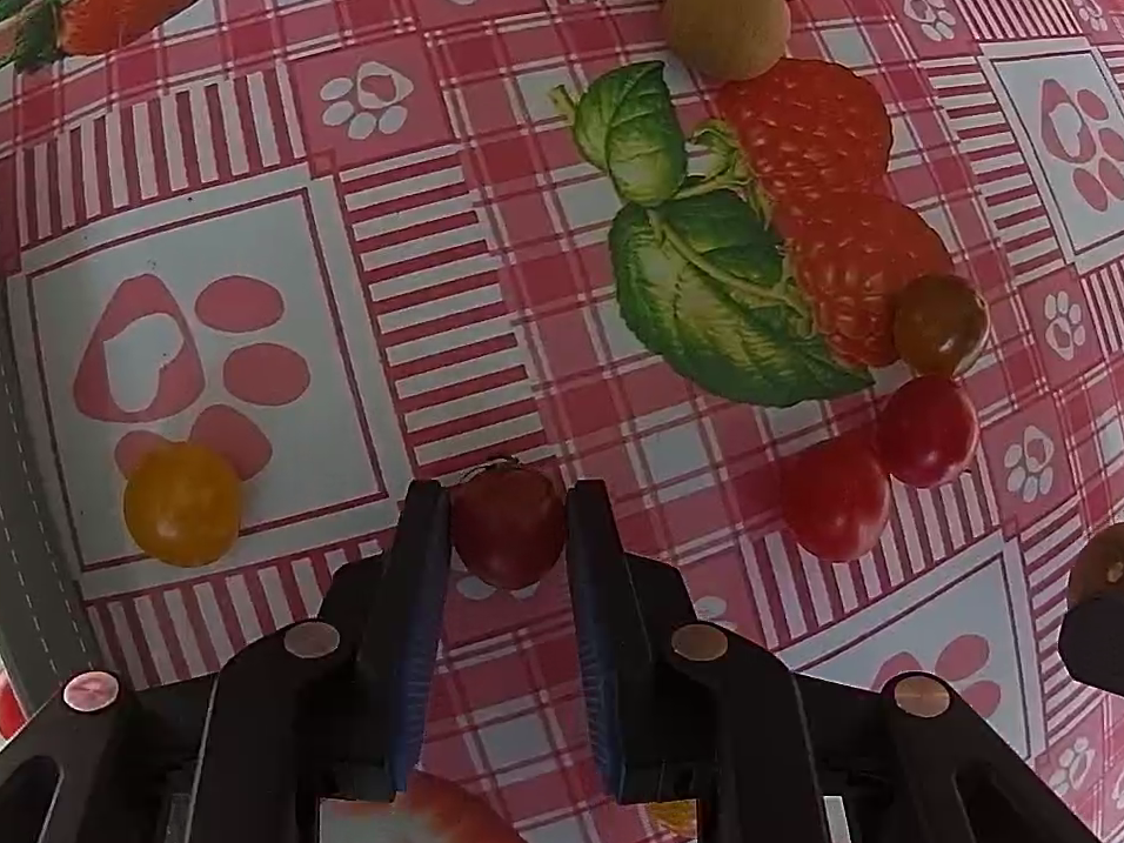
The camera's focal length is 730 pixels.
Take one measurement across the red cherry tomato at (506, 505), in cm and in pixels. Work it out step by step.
Actual size: about 2.3 cm
Edges: (506, 459), (506, 590)
Size in the image = 590 - 459 = 131 px
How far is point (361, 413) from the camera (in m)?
0.13
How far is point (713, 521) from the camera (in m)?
0.13
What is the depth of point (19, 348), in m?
0.12
